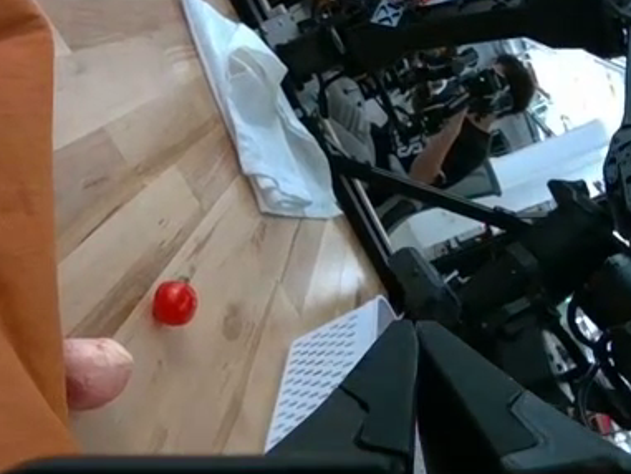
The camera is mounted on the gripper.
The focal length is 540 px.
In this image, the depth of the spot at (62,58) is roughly 334 millimetres.
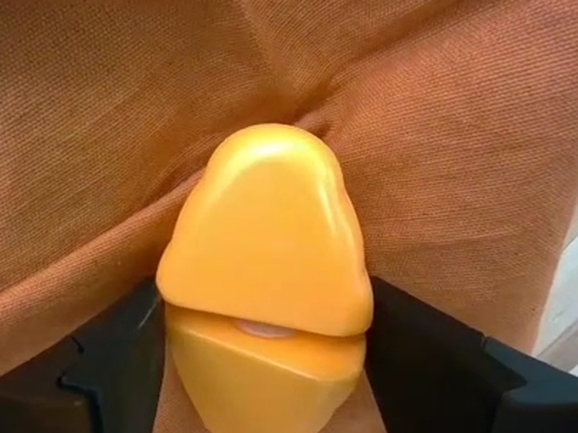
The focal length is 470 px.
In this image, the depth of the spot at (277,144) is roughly 87 millimetres.
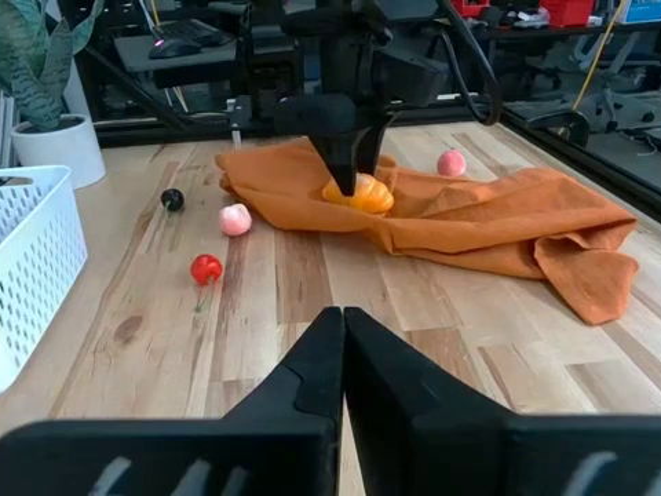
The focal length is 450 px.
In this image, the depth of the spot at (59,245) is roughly 341 millimetres.
